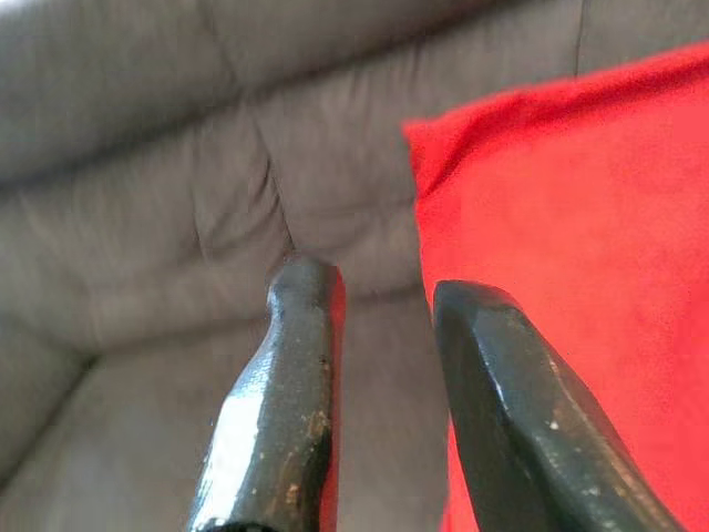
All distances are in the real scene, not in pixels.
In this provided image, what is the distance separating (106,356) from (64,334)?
8.2 cm

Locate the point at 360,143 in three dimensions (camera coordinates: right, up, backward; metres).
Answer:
(0.004, 0.158, -0.586)

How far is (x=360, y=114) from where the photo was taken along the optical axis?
57.5 centimetres

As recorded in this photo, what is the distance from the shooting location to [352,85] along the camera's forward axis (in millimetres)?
570

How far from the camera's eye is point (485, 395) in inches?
2.55

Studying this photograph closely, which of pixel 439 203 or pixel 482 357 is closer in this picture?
pixel 482 357

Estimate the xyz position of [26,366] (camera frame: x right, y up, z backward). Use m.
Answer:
(-0.588, -0.180, -0.795)

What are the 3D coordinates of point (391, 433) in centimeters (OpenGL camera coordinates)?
(3.7, -18.4, -49.2)

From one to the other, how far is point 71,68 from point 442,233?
524 mm

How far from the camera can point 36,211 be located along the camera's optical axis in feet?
2.38

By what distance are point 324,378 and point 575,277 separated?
39.3 centimetres

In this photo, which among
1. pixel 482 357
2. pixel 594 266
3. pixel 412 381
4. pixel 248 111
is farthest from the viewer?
pixel 248 111

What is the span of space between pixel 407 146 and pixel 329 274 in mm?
510

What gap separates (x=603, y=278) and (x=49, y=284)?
32.74 inches

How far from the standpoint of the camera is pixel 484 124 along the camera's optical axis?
1.682 ft

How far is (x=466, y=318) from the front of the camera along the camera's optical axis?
0.243 feet

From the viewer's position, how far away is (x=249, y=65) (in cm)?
57.8

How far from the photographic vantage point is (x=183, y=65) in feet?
1.89

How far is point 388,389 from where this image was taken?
54.0 cm

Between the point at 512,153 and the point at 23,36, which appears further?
the point at 23,36

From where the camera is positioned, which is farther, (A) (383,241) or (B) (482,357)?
(A) (383,241)

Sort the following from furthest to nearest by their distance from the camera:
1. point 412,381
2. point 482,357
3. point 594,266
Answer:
point 412,381
point 594,266
point 482,357

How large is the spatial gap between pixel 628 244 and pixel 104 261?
2.386 ft
